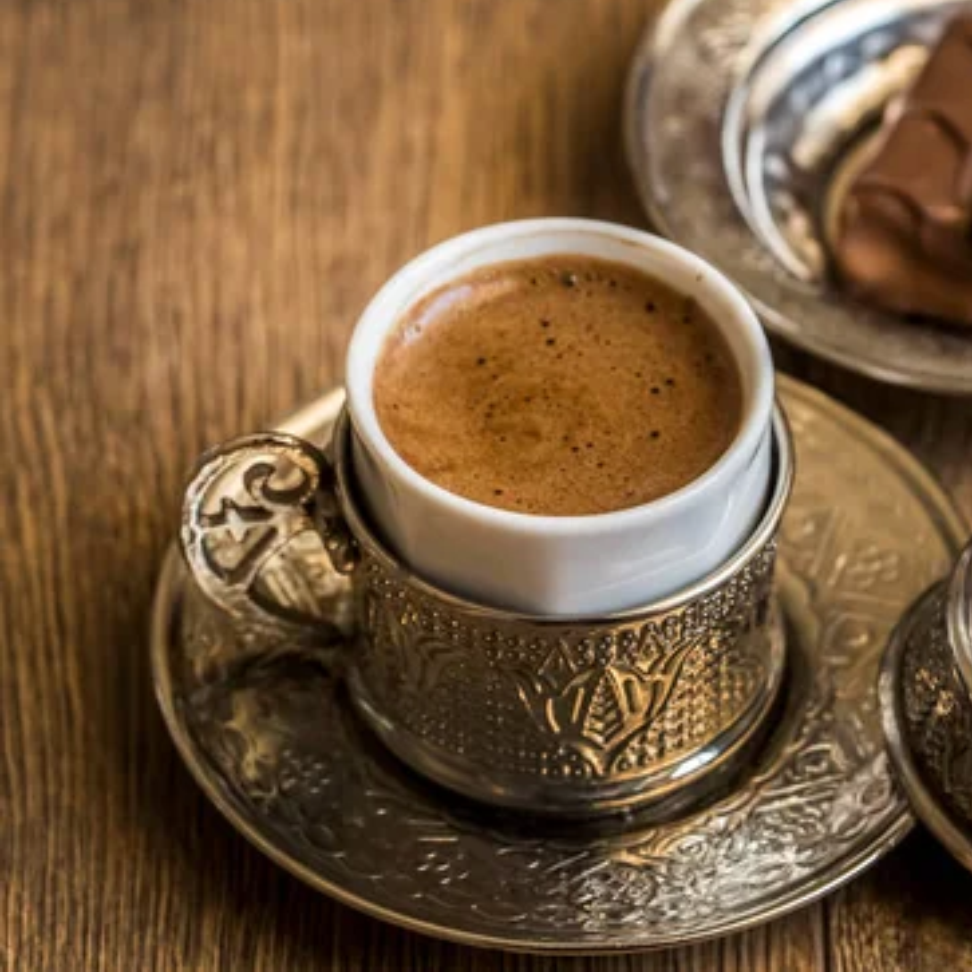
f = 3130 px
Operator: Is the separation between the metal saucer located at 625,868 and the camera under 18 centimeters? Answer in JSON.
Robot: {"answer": false}
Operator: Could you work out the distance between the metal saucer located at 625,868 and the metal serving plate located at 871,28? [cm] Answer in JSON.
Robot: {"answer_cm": 19.4}
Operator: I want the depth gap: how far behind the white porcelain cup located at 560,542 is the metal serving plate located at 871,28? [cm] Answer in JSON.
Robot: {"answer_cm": 16.8}
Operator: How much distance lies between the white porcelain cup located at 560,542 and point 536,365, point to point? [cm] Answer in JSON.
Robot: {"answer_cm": 3.8}
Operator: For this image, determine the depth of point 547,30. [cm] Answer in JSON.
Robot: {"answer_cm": 58.0}
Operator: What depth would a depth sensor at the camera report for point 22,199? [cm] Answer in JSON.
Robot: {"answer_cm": 53.6}
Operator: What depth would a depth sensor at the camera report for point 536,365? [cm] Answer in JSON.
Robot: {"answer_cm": 43.5}
